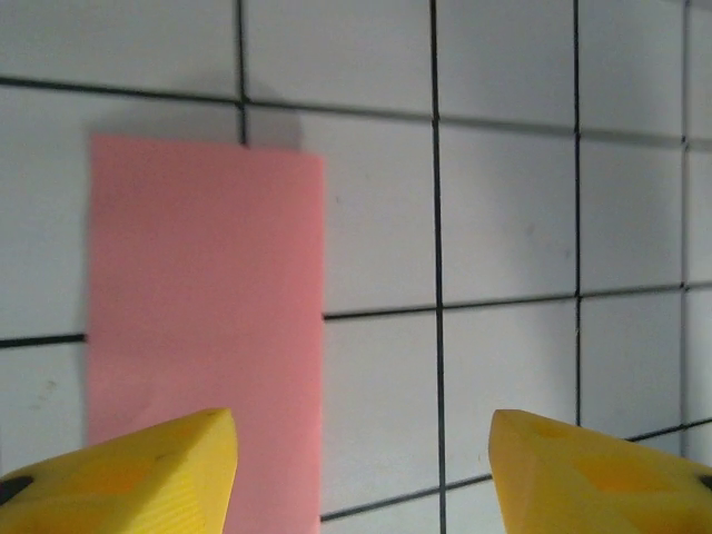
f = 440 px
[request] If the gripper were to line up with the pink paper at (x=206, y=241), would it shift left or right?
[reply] Left.
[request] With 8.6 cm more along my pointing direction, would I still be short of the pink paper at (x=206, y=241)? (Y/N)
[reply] Y.
